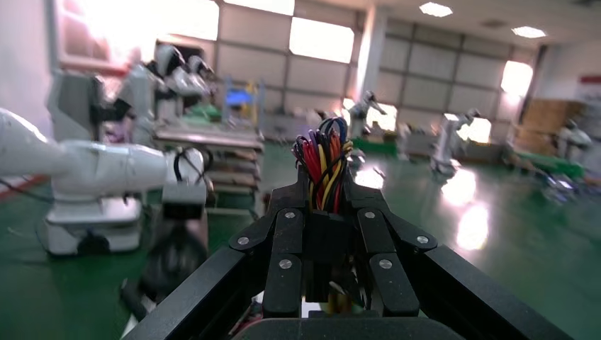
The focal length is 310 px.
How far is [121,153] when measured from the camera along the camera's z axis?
0.64m

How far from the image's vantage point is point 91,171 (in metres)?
0.61

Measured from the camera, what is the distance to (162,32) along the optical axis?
5.15 metres

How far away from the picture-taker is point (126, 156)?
2.090ft
